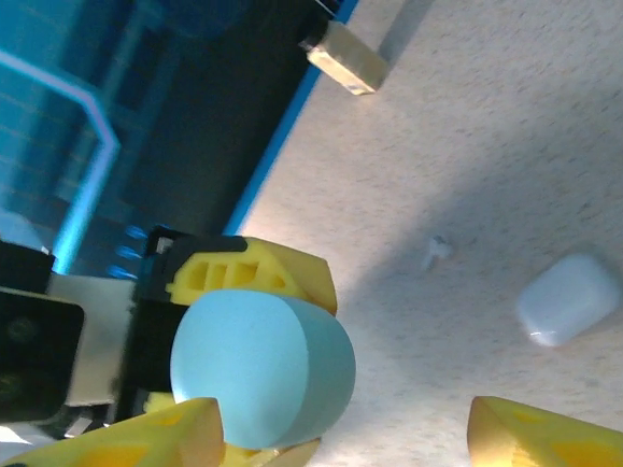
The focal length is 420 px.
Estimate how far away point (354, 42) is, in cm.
47.1
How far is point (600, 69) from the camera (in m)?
0.31
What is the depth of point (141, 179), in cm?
63.0
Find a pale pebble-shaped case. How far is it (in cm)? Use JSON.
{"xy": [569, 298], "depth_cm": 25.8}
